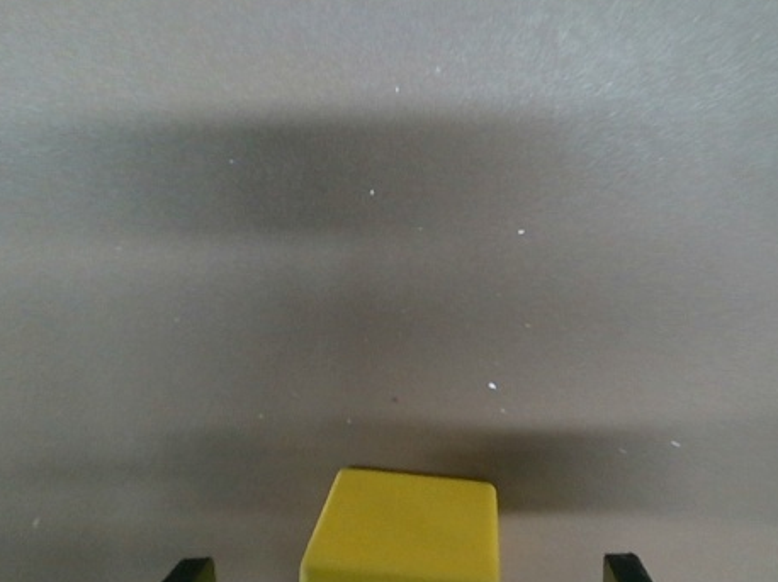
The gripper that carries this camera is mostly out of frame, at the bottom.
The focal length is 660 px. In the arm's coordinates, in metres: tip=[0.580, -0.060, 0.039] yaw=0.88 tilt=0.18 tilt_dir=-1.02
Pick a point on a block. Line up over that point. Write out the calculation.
Block: at (400, 574)
Going straight down, the gripper lands at: (411, 569)
Gap right in the picture ~ -0.002 m
Gap up in the picture ~ 0.004 m
Picture right, in the arm's axes = (cos(yaw), sin(yaw)) = (cos(0.88), sin(0.88)) = (0.637, 0.771)
Picture up, in the arm's axes = (-sin(yaw), cos(yaw)) = (-0.771, 0.637)
Move = gap right * picture right + gap up * picture up = -0.002 * (0.637, 0.771) + 0.004 * (-0.771, 0.637) = (-0.004, 0.001) m
New position = tip + move = (0.580, -0.060) + (-0.004, 0.001) = (0.576, -0.059) m
Length of the move = sqrt((-0.004)**2 + 0.001**2) = 0.004 m
Lined up already (within 0.02 m)? 0.004 < 0.02, so yes
